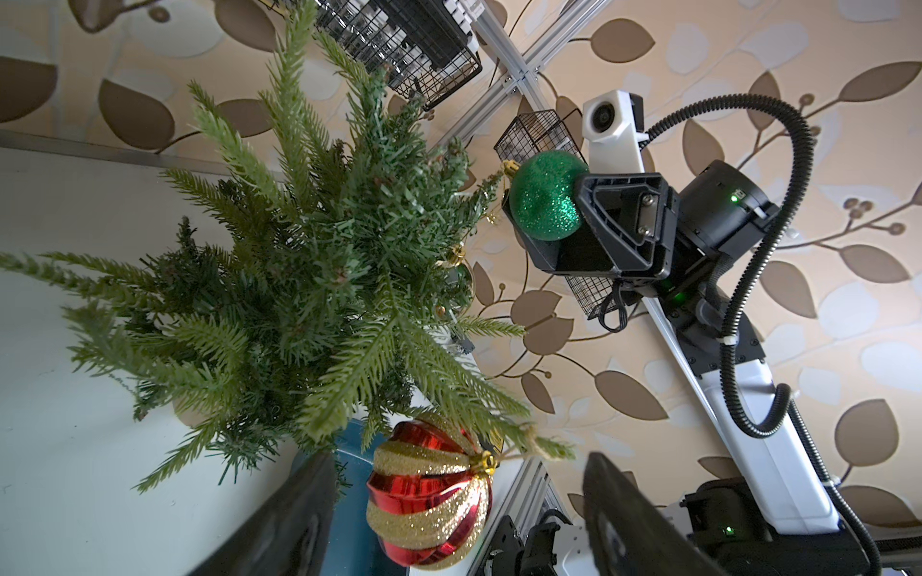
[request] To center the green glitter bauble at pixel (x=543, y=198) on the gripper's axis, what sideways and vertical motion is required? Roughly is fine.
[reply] 6 centimeters right and 4 centimeters up.
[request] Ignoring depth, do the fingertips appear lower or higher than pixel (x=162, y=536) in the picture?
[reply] Higher.
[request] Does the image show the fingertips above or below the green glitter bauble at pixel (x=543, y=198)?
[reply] Below.
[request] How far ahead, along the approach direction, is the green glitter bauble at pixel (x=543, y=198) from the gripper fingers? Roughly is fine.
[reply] ~17 centimeters.
